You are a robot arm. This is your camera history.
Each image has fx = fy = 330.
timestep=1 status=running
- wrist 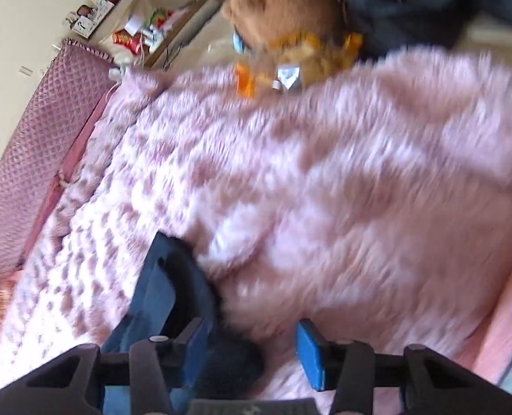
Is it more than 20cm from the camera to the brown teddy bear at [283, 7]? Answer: yes
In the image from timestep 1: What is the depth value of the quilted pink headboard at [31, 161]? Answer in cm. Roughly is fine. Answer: The quilted pink headboard at [31, 161] has a depth from the camera of 175cm.
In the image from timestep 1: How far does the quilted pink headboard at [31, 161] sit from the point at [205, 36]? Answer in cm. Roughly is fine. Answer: Measured point to point, the point at [205, 36] and the quilted pink headboard at [31, 161] are 140cm apart.
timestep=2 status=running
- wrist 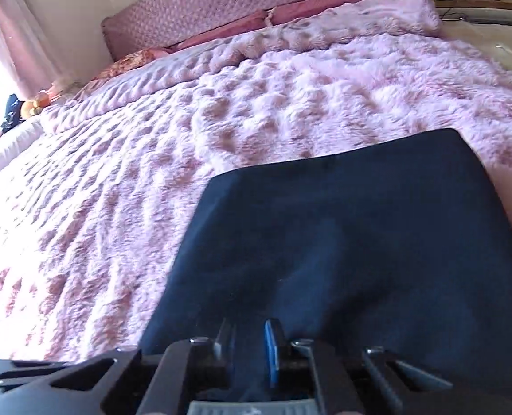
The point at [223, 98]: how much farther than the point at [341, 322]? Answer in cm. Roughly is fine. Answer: Relative to the camera, the point at [223, 98] is deeper than the point at [341, 322] by 49cm.
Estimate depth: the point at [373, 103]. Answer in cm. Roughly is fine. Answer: The point at [373, 103] has a depth from the camera of 40cm.
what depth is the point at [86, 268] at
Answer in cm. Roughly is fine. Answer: Along the camera's viewing axis, the point at [86, 268] is 36cm out.
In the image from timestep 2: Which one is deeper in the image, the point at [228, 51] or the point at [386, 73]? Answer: In terms of distance to the camera, between the point at [386, 73] and the point at [228, 51] the larger belongs to the point at [228, 51].
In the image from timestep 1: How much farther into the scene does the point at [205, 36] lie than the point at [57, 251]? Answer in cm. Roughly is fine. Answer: The difference in camera distance, the point at [205, 36] minus the point at [57, 251], is 27cm.
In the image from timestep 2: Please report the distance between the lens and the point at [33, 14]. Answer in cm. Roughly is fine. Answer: Seen from the camera, the point at [33, 14] lies at a depth of 148cm.
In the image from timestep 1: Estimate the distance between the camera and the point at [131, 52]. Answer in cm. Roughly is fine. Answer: From where the picture was taken, the point at [131, 52] is about 162cm away.
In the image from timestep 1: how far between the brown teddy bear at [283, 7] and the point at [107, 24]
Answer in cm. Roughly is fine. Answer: The distance from the brown teddy bear at [283, 7] to the point at [107, 24] is 191cm.
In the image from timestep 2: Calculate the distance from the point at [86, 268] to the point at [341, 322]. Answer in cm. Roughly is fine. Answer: A string stretched from the point at [86, 268] to the point at [341, 322] would measure 33cm.
